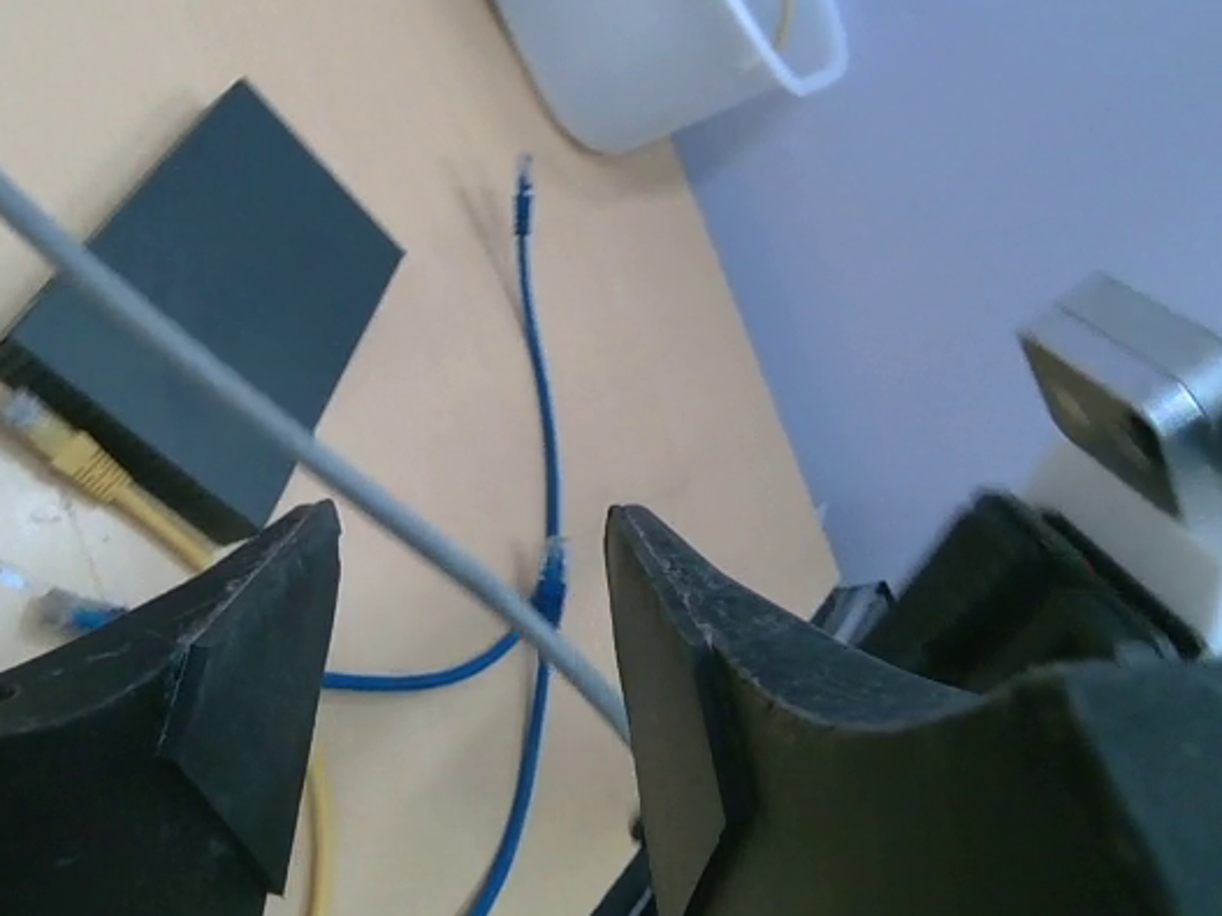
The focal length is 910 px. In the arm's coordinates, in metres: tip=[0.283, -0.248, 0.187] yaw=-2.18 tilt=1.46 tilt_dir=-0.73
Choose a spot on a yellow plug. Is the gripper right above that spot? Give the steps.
Yellow plug: pixel (70, 448)
Spot straight below the gripper: (17, 691)
Error right in the picture: about -0.008 m (as if seen from straight overhead; perspective puts the point's pixel right of the landing spot)
Error up in the picture: about 0.069 m
Picture right, in the arm's axes = (cos(yaw), sin(yaw)) = (cos(-2.18), sin(-2.18)) = (-0.572, -0.820)
Picture up, in the arm's axes = (-sin(yaw), cos(yaw)) = (0.820, -0.572)
Move = error right * picture right + error up * picture up = -0.008 * (-0.572, -0.820) + 0.069 * (0.820, -0.572) = (0.061, -0.033) m
Target = tip + move = (0.283, -0.248) + (0.061, -0.033) = (0.344, -0.281) m
Length of the move = sqrt(0.061^2 + (-0.033)^2) = 0.069 m
Lined up (within 0.02 m)? 0.069 >= 0.02, so no
